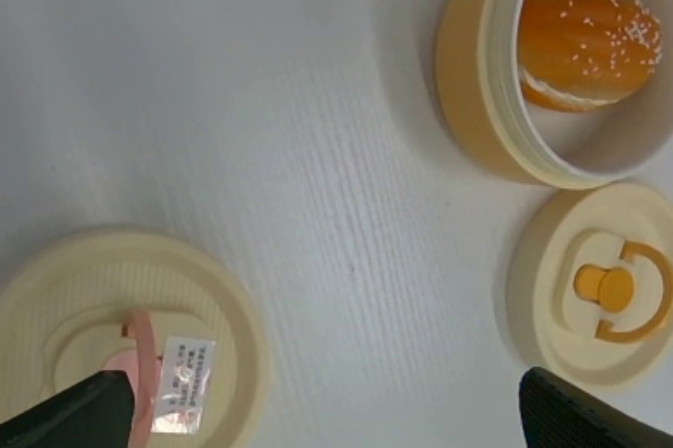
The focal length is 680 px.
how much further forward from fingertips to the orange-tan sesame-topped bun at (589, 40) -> 0.176 m
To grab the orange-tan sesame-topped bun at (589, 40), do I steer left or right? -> Right
